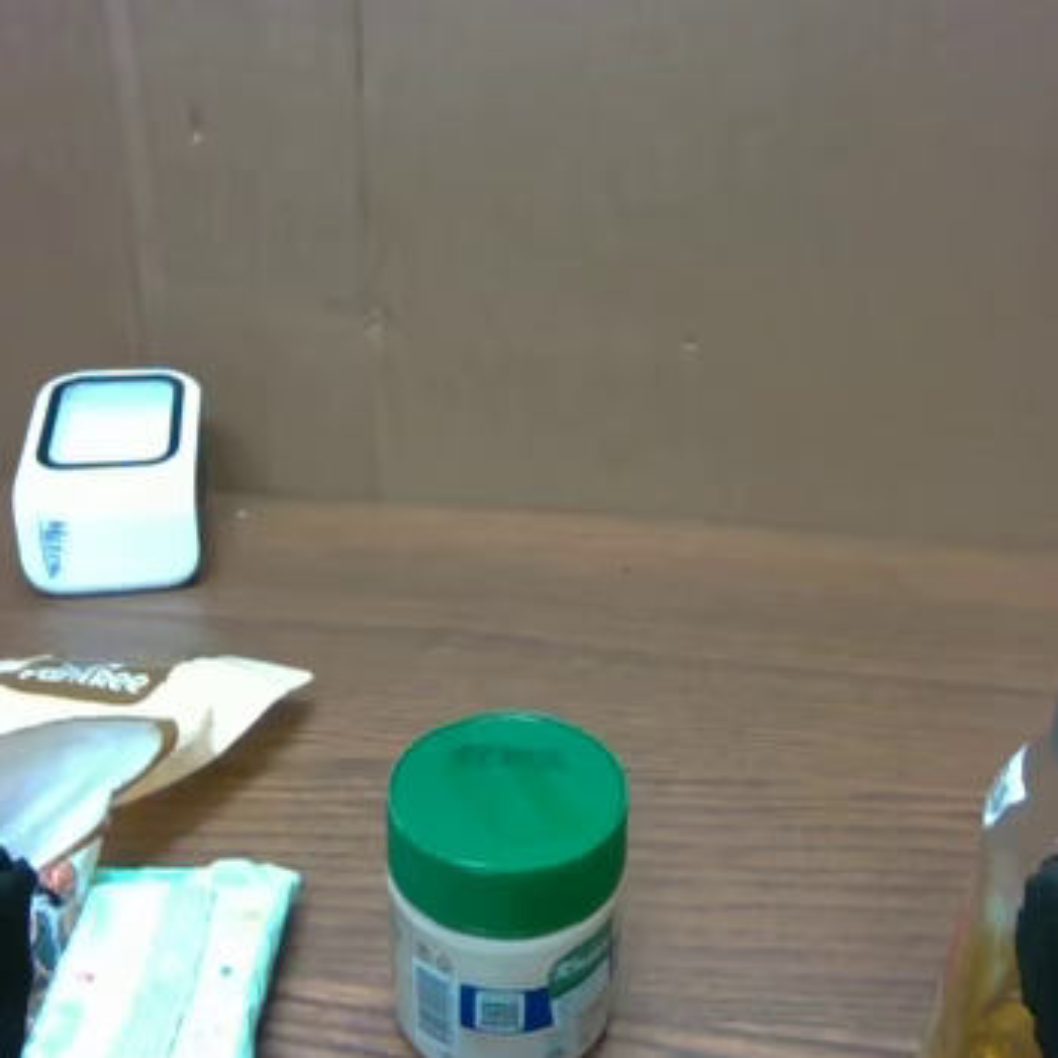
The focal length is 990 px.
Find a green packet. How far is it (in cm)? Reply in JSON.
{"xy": [156, 989], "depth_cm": 27.2}
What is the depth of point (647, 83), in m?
0.524
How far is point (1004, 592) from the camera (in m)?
0.557
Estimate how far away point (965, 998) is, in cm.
21.7
